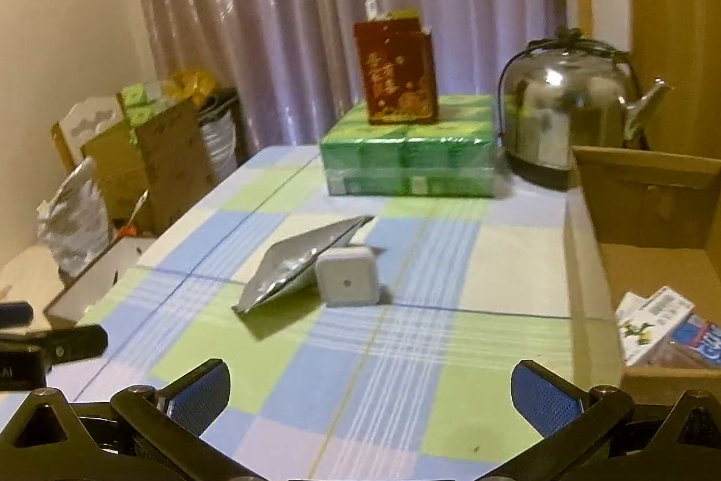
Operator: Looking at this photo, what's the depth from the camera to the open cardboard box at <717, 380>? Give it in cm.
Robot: Maybe 16.6 cm.
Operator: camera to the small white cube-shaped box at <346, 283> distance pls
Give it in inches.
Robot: Looks like 17.6 in.
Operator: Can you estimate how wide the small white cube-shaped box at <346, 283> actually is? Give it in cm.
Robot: 6.6 cm
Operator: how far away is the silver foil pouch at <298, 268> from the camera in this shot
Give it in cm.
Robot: Roughly 44.7 cm from the viewpoint.
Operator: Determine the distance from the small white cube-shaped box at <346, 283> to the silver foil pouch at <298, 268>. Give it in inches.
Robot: Close to 2.1 in.
